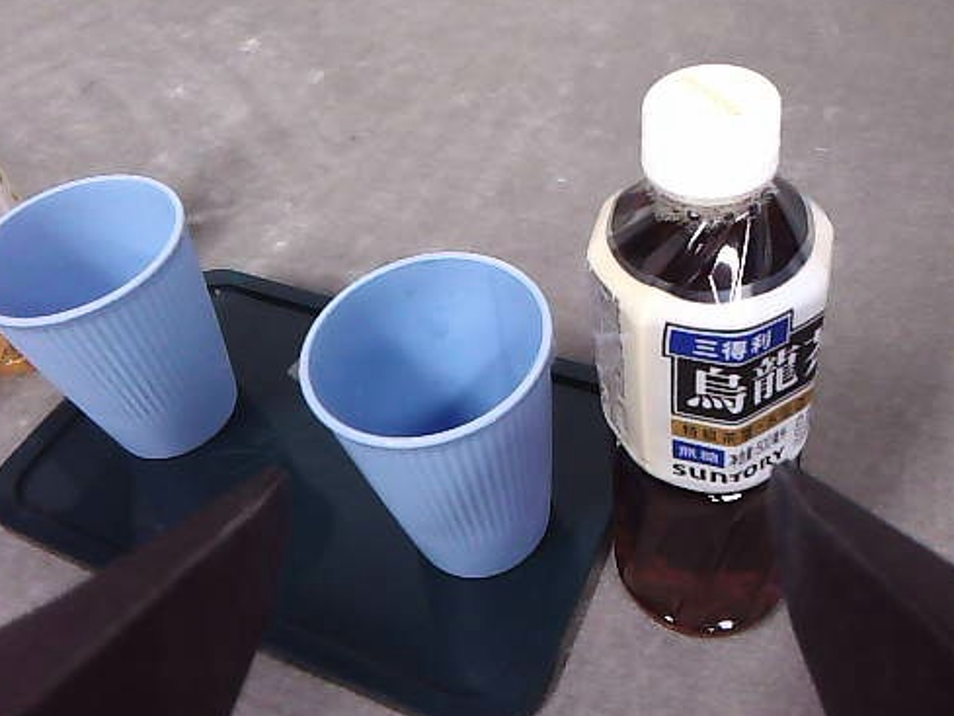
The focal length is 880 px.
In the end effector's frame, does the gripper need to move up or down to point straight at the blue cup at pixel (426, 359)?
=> down
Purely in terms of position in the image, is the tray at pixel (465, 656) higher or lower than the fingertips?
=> lower
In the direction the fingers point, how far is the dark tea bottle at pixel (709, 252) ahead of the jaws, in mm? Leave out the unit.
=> 87
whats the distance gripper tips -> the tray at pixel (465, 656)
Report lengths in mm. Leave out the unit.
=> 221
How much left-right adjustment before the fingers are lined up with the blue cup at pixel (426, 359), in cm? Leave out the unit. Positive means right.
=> -3.9
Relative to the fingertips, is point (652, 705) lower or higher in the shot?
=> lower
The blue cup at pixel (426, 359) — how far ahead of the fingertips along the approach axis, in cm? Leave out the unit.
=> 20.2
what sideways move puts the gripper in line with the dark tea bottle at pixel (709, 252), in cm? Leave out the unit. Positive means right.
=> +4.1
